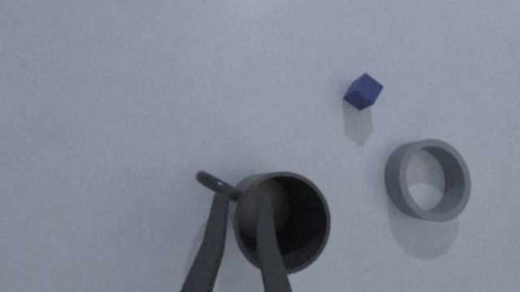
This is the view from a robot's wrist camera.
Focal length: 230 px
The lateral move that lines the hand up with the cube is 12.3 cm to the right.
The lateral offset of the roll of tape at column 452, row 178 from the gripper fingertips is 24.0 cm to the right.
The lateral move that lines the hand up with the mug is 4.1 cm to the right.
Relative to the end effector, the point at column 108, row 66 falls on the left.
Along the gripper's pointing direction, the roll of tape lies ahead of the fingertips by 10.4 cm.
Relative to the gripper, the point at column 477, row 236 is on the right.
